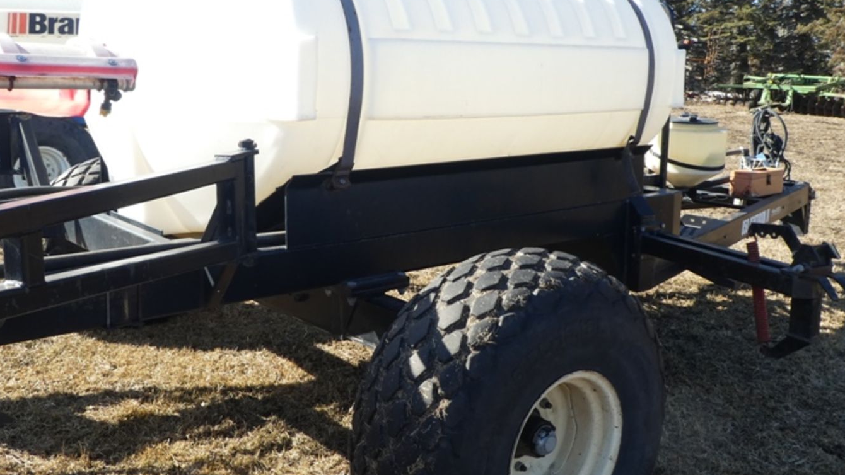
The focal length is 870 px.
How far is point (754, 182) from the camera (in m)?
4.664
